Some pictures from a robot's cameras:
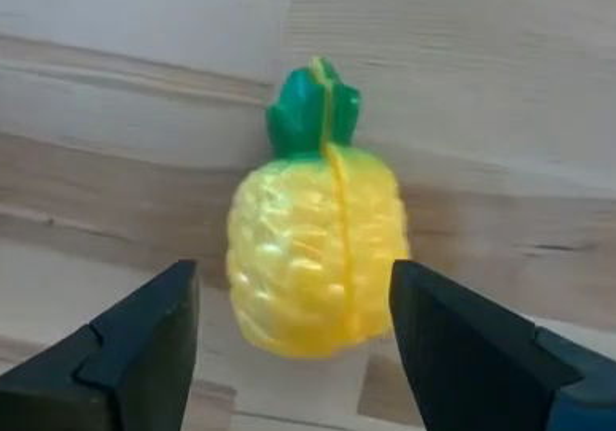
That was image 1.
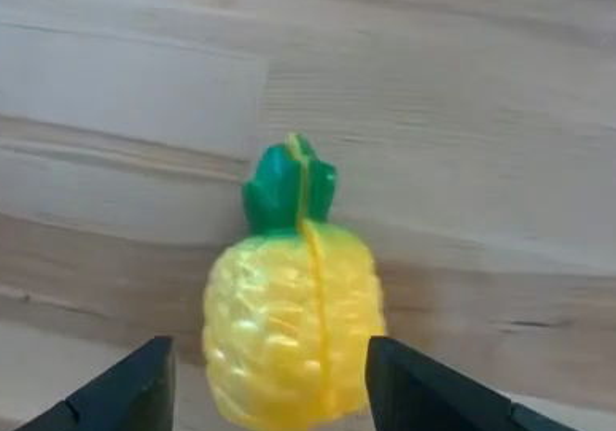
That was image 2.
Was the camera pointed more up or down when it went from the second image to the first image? down
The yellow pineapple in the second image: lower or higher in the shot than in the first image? lower
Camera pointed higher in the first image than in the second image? no
